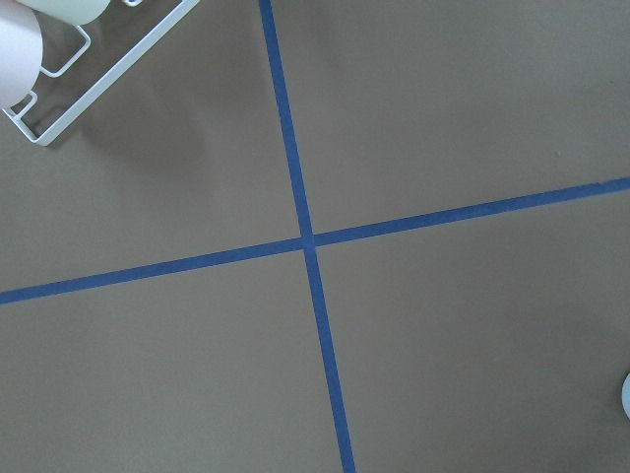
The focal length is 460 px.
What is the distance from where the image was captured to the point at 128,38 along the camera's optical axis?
0.378 metres

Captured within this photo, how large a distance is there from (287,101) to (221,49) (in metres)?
0.070

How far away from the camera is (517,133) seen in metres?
0.362

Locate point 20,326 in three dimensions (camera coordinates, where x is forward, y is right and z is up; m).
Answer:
(0.383, -0.248, -0.073)

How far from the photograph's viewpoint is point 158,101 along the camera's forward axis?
378 mm

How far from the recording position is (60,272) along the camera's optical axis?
38.1cm

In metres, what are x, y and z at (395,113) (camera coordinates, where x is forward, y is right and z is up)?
(0.367, 0.064, 0.101)

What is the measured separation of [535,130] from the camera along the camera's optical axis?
36.1 cm

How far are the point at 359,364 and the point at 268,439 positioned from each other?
9.6 cm

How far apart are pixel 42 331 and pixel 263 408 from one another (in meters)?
0.195

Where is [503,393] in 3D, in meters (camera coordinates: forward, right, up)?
(0.359, 0.148, -0.121)

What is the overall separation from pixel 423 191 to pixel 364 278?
8.4 cm

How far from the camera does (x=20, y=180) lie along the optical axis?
384mm

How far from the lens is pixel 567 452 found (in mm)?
355

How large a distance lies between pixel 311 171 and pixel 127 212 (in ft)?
0.511

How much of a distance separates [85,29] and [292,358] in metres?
0.322

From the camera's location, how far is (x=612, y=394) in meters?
0.354

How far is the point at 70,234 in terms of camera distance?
38.1 centimetres

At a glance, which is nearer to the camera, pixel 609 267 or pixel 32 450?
pixel 609 267
